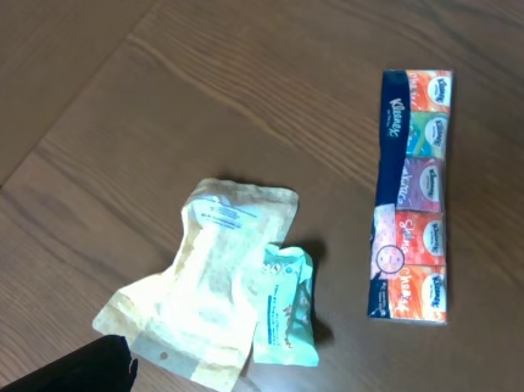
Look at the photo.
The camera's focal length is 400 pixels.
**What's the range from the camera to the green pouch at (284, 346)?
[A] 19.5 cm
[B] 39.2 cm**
B

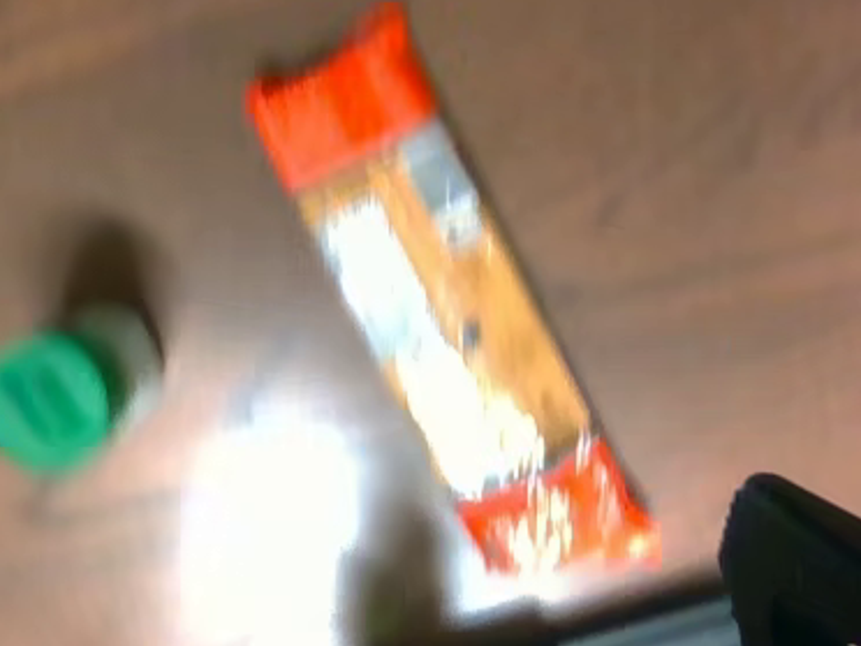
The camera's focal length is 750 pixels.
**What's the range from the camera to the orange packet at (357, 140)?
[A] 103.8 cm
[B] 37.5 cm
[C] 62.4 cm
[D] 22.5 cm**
B

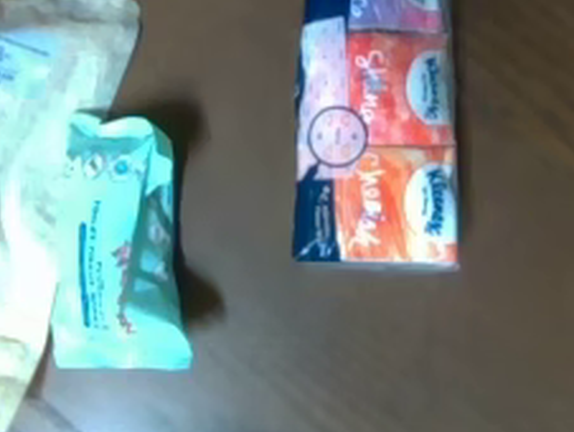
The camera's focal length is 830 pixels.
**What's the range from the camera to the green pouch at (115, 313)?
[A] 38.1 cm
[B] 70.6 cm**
A

